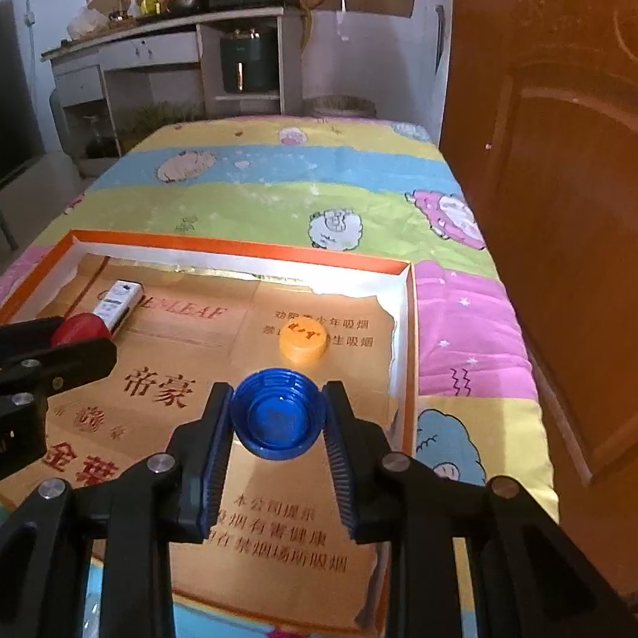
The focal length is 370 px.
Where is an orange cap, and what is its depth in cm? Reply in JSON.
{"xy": [301, 335], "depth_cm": 22.8}
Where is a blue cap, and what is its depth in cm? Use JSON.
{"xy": [278, 413], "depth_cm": 11.2}
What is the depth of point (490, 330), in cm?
24.0
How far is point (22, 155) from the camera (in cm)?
208.4
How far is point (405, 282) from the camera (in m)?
0.249
